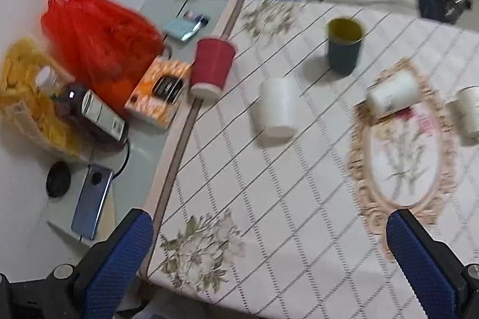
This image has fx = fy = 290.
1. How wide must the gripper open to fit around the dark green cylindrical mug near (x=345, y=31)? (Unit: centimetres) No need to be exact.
about 6 cm
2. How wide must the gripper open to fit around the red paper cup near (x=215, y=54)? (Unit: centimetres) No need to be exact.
about 7 cm
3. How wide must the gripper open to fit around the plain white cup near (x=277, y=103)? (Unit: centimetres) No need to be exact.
about 7 cm
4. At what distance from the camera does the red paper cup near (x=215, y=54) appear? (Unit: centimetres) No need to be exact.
about 56 cm
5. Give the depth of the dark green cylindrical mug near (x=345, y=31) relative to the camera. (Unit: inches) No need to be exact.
about 20 in
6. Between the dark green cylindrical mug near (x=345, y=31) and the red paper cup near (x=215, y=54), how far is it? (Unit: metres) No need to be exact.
about 0.26 m
